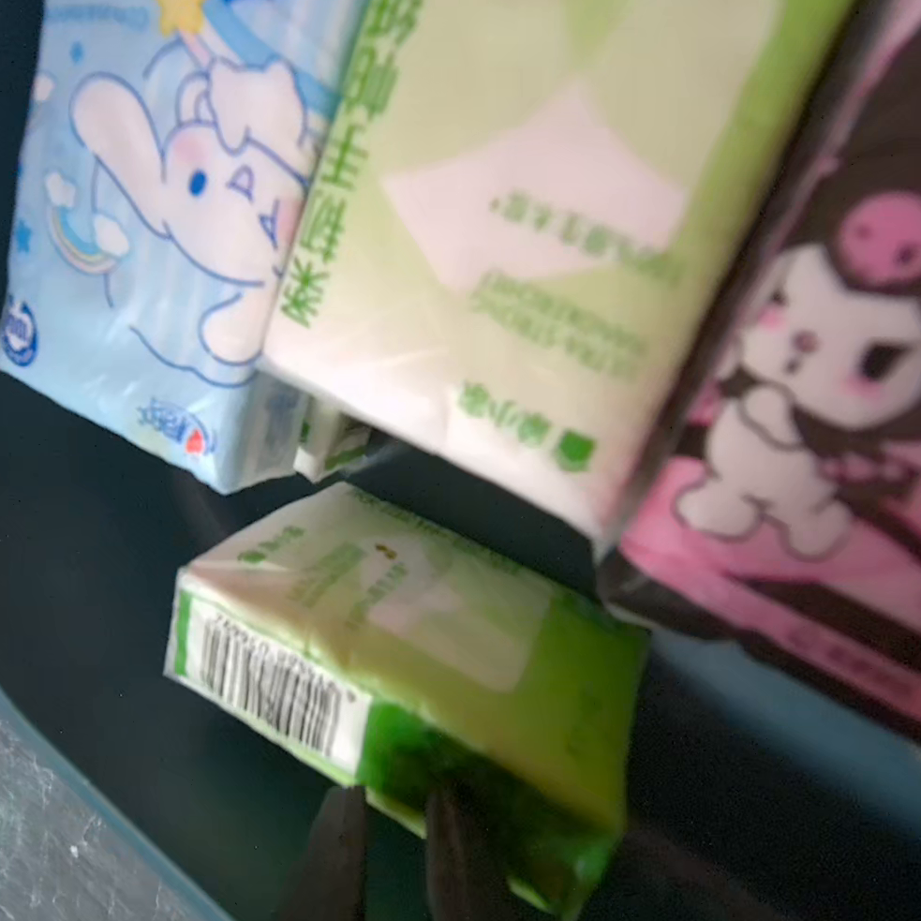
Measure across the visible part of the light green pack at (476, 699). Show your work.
Actual size ≈ 7.2 cm
Edge pixels: (220, 545), (623, 788)
Apparent size = √((623 - 220)² + (788 - 545)²) = 471 px
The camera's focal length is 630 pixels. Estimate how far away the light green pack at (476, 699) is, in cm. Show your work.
Distance from the camera = focal length · actual size / apparent size = 630 · 7.2 / 471 = 9.6 cm
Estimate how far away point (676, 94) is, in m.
0.062
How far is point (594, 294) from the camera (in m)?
0.068
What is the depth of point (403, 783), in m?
0.095
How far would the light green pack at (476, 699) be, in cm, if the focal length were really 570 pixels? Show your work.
Distance from the camera = focal length · actual size / apparent size = 570 · 7.2 / 471 = 8.7 cm
